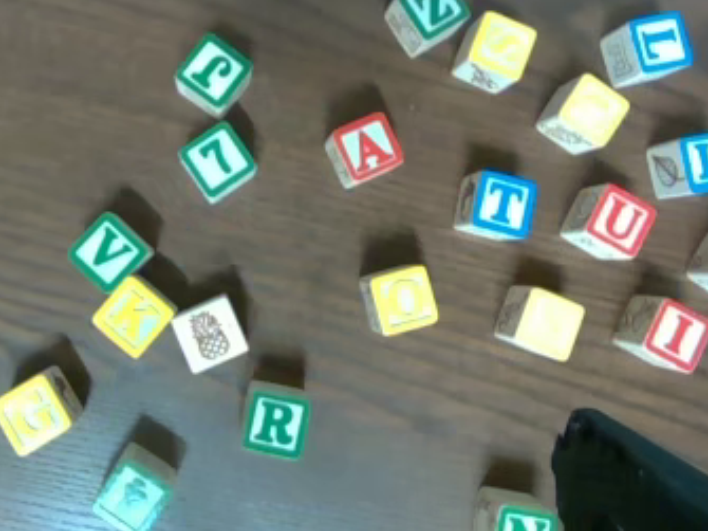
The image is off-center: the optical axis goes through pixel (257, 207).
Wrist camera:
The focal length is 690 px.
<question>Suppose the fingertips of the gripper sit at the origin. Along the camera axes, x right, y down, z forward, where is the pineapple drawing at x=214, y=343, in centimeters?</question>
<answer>[-2.1, 3.5, 24.7]</answer>
